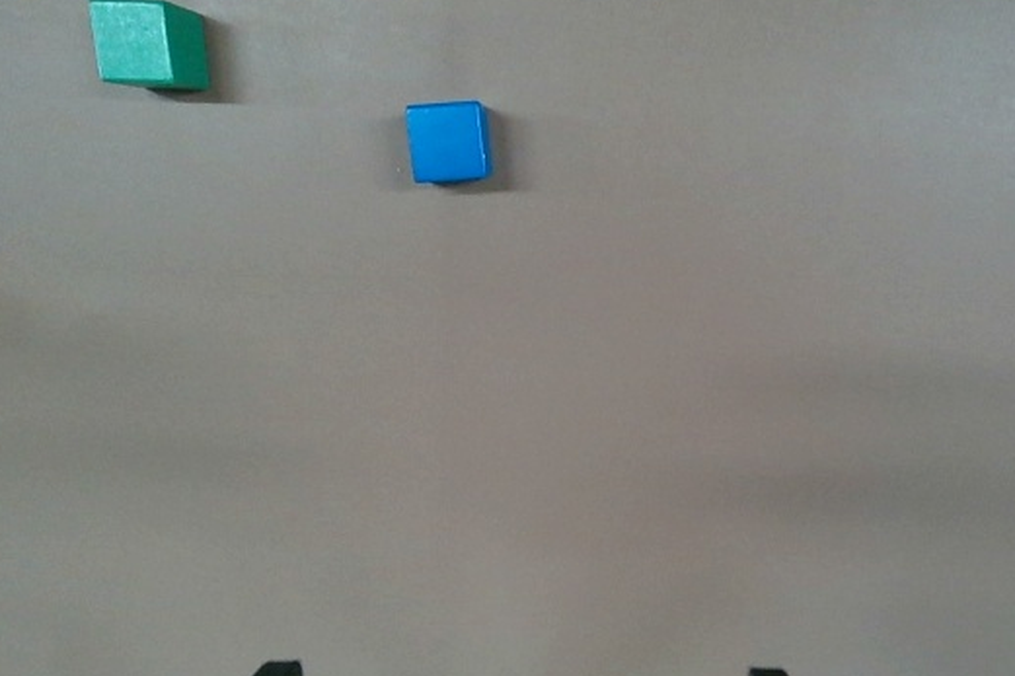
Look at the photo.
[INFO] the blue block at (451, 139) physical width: 5 cm.
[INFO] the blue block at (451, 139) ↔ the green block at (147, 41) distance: 20 cm.
